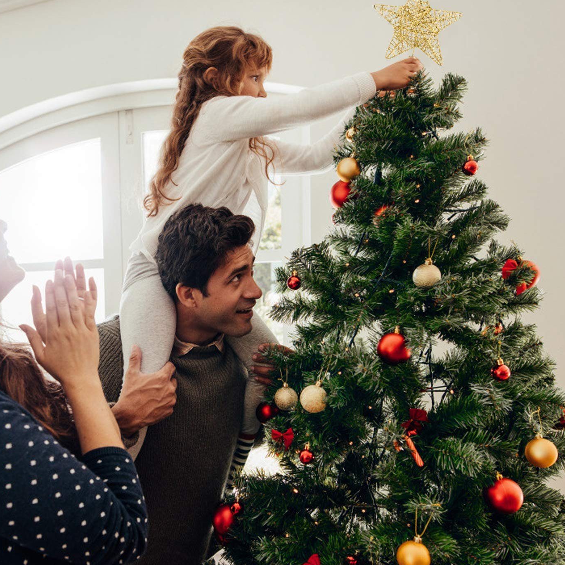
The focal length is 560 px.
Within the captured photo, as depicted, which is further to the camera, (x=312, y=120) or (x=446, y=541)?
(x=312, y=120)

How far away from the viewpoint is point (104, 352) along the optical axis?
1.40 meters

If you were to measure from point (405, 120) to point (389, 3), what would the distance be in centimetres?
103

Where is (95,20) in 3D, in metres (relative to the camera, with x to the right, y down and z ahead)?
(-0.78, -1.09, 2.32)

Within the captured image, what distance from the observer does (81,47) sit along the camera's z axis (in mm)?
2344

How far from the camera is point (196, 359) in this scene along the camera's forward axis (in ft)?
4.66

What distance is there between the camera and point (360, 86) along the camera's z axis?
120cm

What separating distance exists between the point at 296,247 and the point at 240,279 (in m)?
0.93

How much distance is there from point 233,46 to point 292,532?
3.81 ft

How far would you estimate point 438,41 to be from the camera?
71.6 inches

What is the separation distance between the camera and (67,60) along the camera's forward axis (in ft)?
7.75

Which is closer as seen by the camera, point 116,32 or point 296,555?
point 296,555

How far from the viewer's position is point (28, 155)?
2.65 m

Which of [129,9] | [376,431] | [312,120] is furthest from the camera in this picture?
[129,9]

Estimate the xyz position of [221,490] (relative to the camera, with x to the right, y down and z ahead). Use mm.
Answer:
(-160, 549, 1473)

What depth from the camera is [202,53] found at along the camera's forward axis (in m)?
1.45

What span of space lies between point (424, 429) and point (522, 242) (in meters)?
1.02

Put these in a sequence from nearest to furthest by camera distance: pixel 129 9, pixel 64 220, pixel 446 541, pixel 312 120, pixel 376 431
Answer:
pixel 446 541 → pixel 376 431 → pixel 312 120 → pixel 129 9 → pixel 64 220

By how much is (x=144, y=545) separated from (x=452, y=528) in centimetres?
52

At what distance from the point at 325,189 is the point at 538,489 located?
4.12 feet

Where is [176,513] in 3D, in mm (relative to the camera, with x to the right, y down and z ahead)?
(-263, 572, 1384)

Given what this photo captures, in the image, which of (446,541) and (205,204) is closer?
(446,541)

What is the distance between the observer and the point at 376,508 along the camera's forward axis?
1077 millimetres
